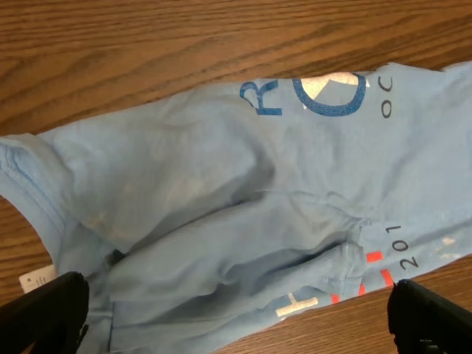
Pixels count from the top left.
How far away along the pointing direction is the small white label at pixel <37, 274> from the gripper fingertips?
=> 9.8 cm
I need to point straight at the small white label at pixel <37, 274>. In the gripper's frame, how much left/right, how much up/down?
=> Left by 14.2 cm, down by 8.6 cm
